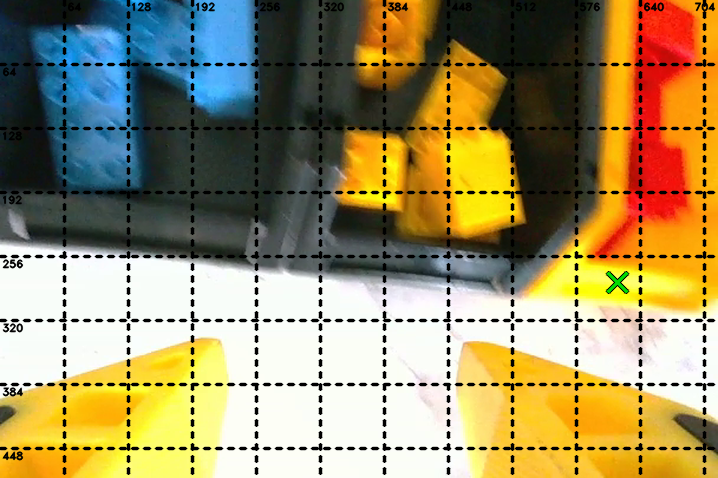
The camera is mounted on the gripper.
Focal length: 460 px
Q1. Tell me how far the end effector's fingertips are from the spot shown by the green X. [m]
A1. About 0.201 meters

